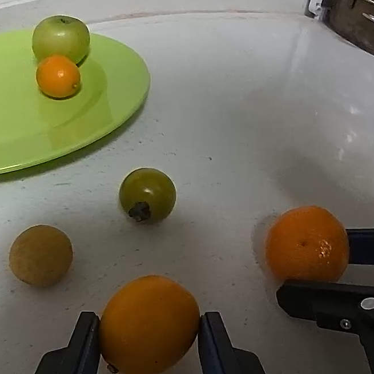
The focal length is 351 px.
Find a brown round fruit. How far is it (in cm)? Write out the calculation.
Position in the image: (40, 256)
Edges: (27, 284), (55, 227)
Apparent size = √((55 - 27)² + (284 - 227)²) = 64 px
Actual size ≈ 2.7 cm
Distance = focal length · actual size / apparent size = 351 · 2.7 / 64 = 14.8 cm
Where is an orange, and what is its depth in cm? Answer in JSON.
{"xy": [150, 327], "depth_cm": 10.5}
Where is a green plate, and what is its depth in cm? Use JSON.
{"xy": [62, 129], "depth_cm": 21.1}
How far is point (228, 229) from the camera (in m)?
0.18
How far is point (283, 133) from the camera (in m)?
0.25
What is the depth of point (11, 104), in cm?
23.8
